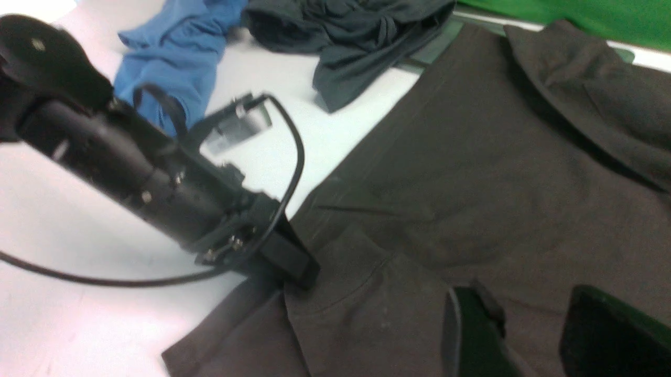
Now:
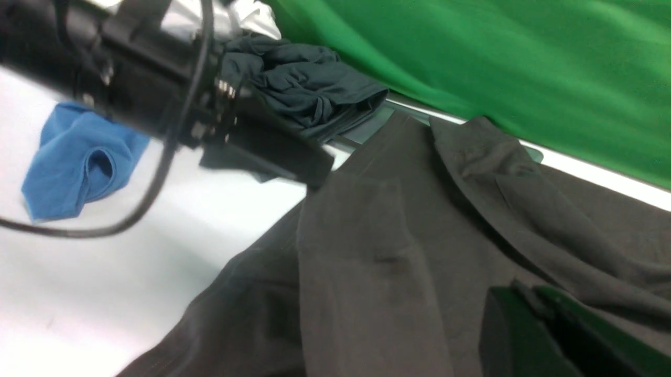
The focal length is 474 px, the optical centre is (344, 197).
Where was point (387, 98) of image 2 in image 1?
[454, 11]
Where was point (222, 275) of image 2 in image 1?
[305, 205]
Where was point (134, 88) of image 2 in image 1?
moved
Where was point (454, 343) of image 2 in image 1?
[550, 255]
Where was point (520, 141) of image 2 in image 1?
[607, 42]
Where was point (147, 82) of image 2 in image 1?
moved
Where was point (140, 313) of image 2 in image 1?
hidden
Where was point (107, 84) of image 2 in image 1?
moved
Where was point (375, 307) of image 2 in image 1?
[462, 225]
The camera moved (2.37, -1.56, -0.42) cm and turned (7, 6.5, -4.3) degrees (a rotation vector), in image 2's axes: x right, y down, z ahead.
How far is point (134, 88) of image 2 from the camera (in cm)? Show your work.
Same point in image 1: it moved, so can't triangulate
Estimated depth ~ 25.7 cm
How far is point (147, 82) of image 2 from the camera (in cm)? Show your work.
Same point in image 1: it moved, so can't triangulate
Estimated depth ~ 25.7 cm
